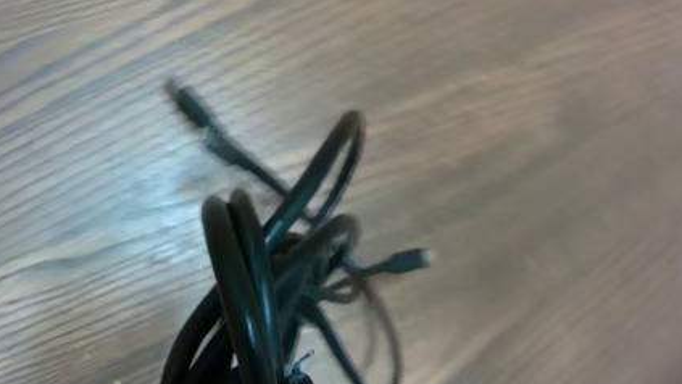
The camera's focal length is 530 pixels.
**Question:** What is the distance between pixel (x=634, y=349) and pixel (x=97, y=358), measured point to point? (in centimetres) Number only.
**Answer:** 37.4

**Question:** What is the distance between pixel (x=536, y=218) and pixel (x=291, y=16), measured point to point? (in centimetres) Number only.
**Answer:** 22.5

**Question:** What is the distance between pixel (x=99, y=39) and pixel (x=486, y=84), measured point to point? (in centimetres) Number only.
**Answer:** 27.1

**Question:** distance camera pixel (x=634, y=349)
(in centimetres) Number only.
**Answer:** 40.7

**Question:** Report the depth value at pixel (x=536, y=218). (in centimetres) Number only.
**Answer:** 39.7

**Question:** What's the depth to pixel (x=291, y=16)? (in centimetres) Number only.
**Answer:** 35.5

**Question:** Who is nearer to the camera, pixel (x=486, y=84) or pixel (x=99, y=39)?
**Answer:** pixel (x=99, y=39)

**Question:** Is pixel (x=97, y=358) nearer than 10 cm to the camera or not?
**Answer:** no

